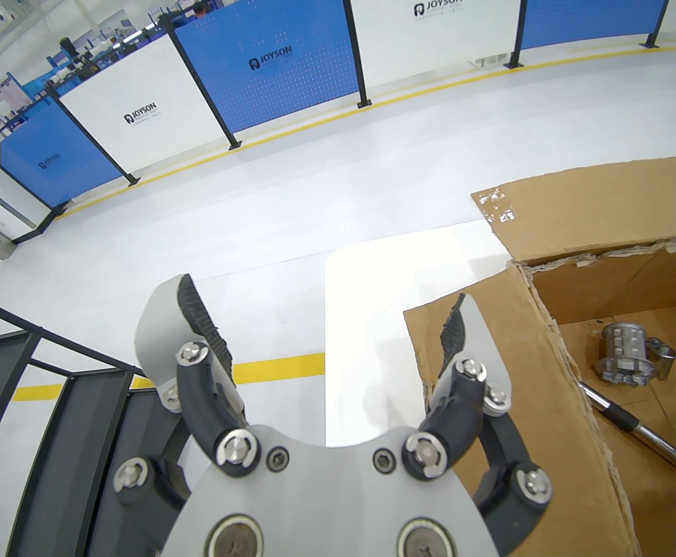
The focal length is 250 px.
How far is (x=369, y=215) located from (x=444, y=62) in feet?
6.279

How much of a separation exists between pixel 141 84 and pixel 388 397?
10.698ft

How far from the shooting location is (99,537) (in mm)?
827

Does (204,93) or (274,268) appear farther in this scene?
(204,93)

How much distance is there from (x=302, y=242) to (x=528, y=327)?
56.37 inches

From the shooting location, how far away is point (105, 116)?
7.723 feet

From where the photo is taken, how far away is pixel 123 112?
2.346 metres

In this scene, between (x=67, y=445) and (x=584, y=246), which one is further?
(x=67, y=445)

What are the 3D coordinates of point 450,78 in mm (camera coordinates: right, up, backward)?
(1202, 2030, -2366)

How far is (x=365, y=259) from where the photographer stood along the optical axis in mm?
487

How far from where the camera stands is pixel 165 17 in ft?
5.959

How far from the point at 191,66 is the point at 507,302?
302.6 cm

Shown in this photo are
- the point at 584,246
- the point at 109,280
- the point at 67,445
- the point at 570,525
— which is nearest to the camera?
the point at 570,525

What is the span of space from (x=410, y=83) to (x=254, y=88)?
1.503 meters

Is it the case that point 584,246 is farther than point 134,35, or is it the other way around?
point 134,35

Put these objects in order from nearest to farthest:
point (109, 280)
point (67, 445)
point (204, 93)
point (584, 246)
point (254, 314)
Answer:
point (584, 246) < point (67, 445) < point (254, 314) < point (109, 280) < point (204, 93)

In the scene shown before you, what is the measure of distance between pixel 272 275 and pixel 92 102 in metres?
2.727

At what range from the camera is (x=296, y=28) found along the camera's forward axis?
6.406ft

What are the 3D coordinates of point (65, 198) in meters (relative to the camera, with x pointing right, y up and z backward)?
(-3.426, 1.128, -3.064)

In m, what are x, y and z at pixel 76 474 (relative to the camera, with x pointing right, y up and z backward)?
(-0.827, -0.625, -0.739)

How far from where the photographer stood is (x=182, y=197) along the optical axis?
2.332 metres

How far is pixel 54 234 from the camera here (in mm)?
2769

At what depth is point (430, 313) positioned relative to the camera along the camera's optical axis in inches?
10.83
